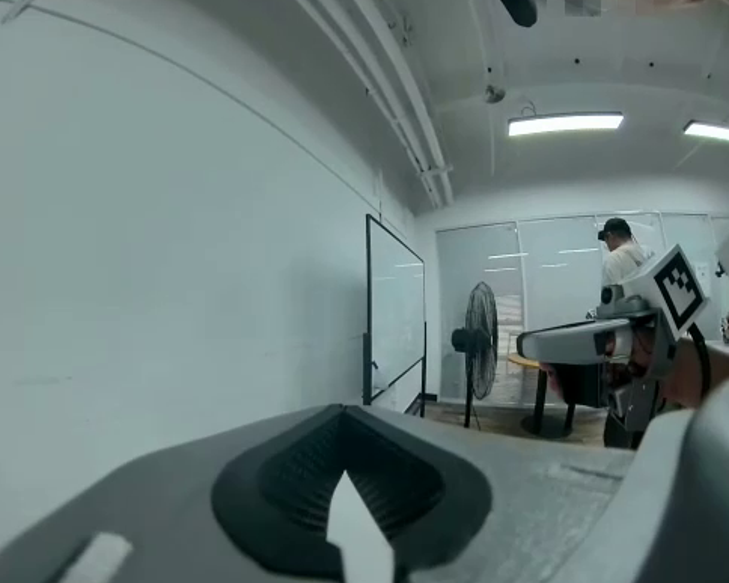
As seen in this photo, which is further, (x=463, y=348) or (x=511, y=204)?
(x=511, y=204)

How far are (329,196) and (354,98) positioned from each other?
1349 mm

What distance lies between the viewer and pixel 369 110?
2066 mm

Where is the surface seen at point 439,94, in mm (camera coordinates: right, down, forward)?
(880, -2192, 2049)

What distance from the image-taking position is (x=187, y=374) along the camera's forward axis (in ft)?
1.817

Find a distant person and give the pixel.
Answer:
[624,261]

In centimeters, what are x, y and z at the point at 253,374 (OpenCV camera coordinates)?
(-42.1, 32.1, 77.9)

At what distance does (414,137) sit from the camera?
1.733 m

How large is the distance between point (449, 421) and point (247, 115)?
9.740 ft

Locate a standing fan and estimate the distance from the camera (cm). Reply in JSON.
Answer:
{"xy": [478, 351], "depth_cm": 140.5}

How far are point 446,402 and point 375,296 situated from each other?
2.396 meters

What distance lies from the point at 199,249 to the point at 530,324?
3.132 metres

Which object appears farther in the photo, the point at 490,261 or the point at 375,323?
the point at 490,261

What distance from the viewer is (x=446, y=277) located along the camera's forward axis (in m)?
2.925

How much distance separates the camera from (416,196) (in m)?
3.194

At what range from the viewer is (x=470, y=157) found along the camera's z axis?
2.846 meters

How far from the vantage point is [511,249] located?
8.485ft

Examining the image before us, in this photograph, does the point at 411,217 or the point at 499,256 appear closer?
the point at 499,256

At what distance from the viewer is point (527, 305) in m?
2.451
